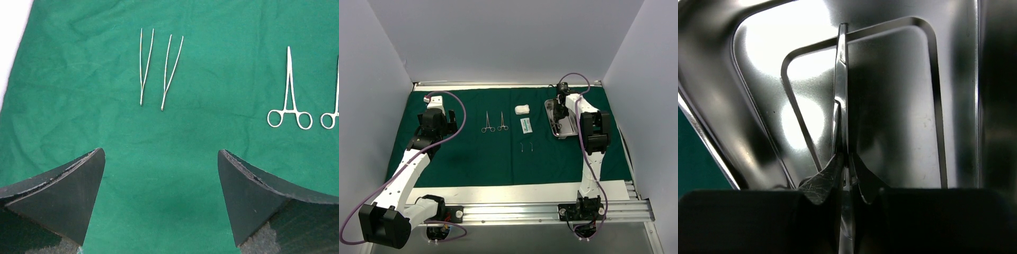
distance from camera to the drape located at (159, 159)?
[A] 33 centimetres [B] 18 centimetres [C] 10 centimetres
[A] 33 centimetres

Looking at this photo, what's the depth of the spot at pixel (53, 106)?
[A] 22 centimetres [B] 35 centimetres
[B] 35 centimetres

From where this photo was taken, how far away is the spot at pixel (134, 183)?
[A] 11 centimetres [B] 33 centimetres [C] 56 centimetres [D] 19 centimetres
[B] 33 centimetres

Need depth of the spot at pixel (236, 101) from the camera.
[A] 34 centimetres [B] 70 centimetres
[A] 34 centimetres

What's the camera's distance to the spot at pixel (326, 191)?
[A] 18 centimetres [B] 31 centimetres
[B] 31 centimetres

